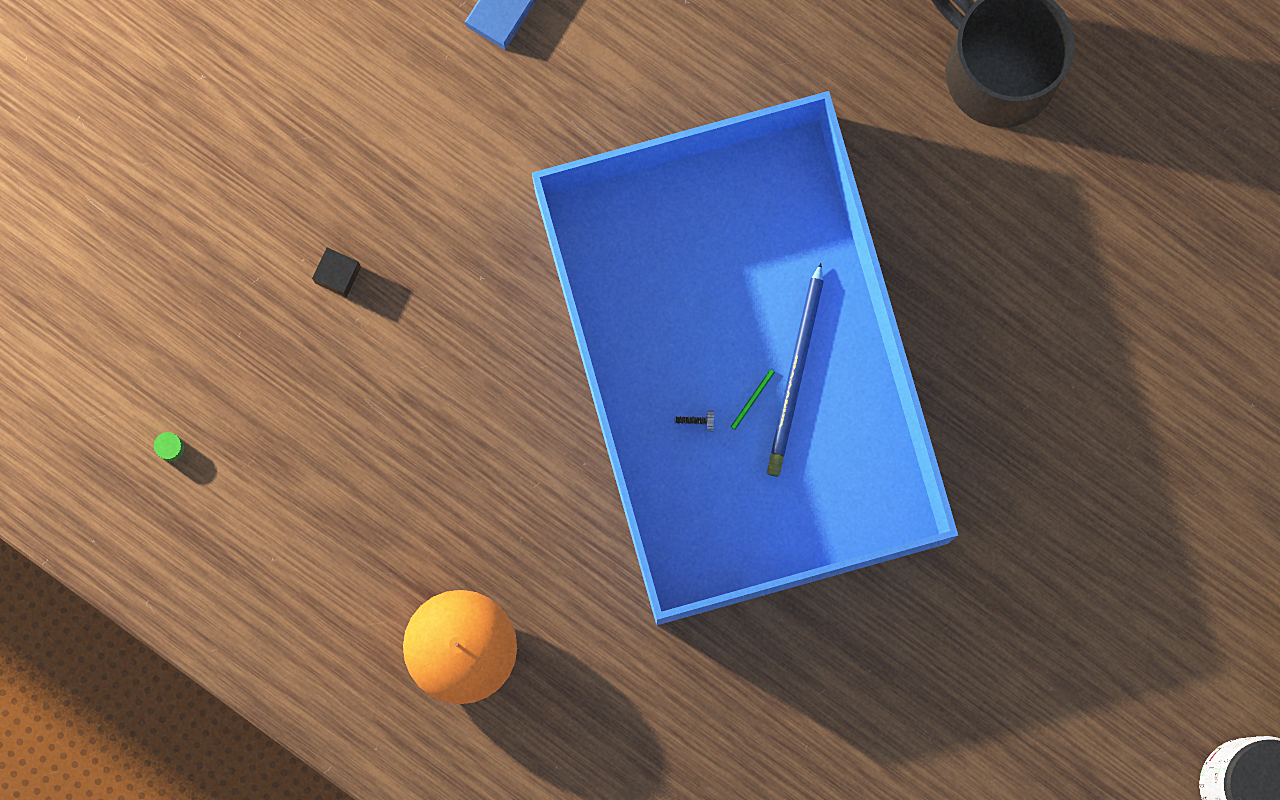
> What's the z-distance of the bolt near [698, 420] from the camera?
2.28 m.
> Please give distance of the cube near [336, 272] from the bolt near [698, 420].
0.26 m.
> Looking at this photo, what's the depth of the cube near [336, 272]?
2.28 m.
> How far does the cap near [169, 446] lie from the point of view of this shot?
2.27 m.
